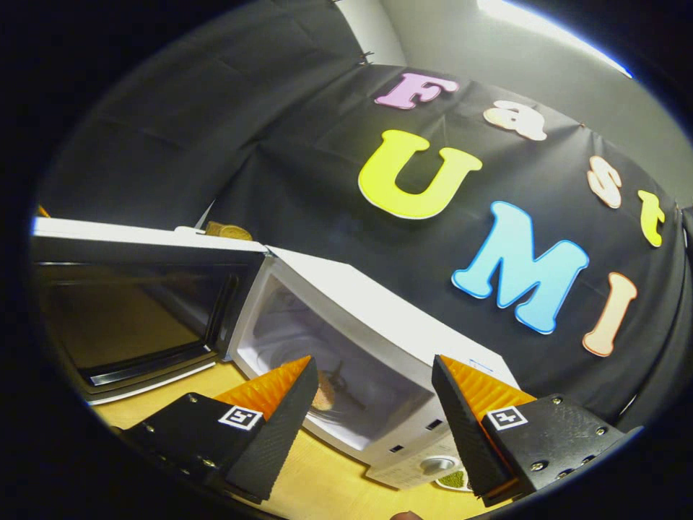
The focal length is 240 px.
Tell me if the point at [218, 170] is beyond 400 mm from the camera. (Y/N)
Y.
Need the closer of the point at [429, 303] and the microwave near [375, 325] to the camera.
microwave near [375, 325]
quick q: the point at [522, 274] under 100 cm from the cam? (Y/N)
Y.
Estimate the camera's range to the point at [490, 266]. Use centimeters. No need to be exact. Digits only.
50
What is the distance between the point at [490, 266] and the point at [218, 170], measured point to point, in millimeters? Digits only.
1018
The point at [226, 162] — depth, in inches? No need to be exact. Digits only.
30
